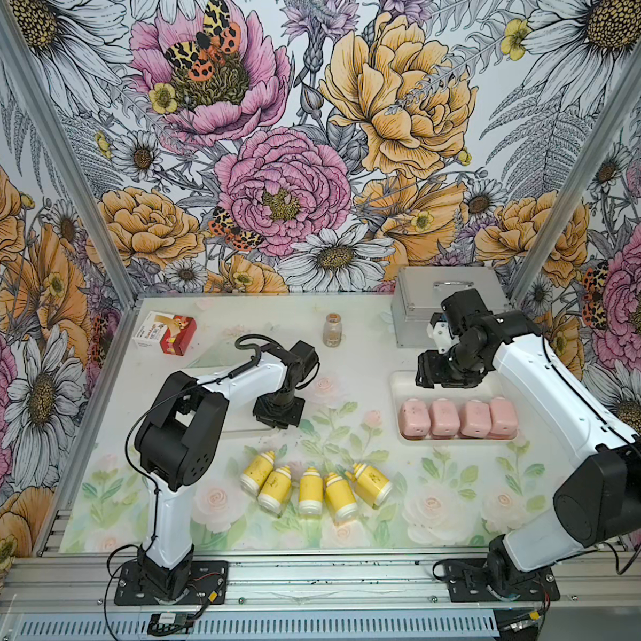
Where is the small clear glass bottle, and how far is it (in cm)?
(333, 324), 105.5 cm
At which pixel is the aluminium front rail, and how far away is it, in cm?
(333, 580), 77.3 cm
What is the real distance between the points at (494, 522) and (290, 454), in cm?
44.3
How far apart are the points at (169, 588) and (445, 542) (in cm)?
51.9
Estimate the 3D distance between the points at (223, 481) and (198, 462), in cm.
37.9
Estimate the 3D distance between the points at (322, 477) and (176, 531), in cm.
30.6
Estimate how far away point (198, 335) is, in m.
1.158
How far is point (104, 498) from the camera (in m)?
0.859
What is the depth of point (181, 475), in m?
0.515
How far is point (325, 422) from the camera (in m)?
0.971
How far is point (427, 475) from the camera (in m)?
0.893
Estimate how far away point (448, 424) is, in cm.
88.8
